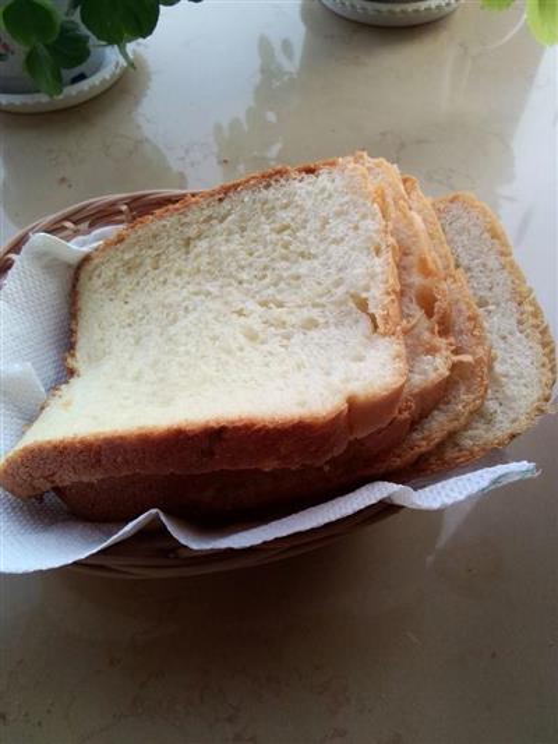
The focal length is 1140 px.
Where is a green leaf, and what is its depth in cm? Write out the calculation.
Pixel: (43, 70)
Edge pixels: (31, 48), (56, 94)
Apparent size = sqrt((56 - 31)^2 + (94 - 48)^2) = 52 px
Actual size ≈ 2.8 cm
Depth = focal length * actual size / apparent size = 1140 * 2.8 / 52 = 61.4 cm
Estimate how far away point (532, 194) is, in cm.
62.6
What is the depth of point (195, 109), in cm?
69.2
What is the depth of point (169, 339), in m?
0.49
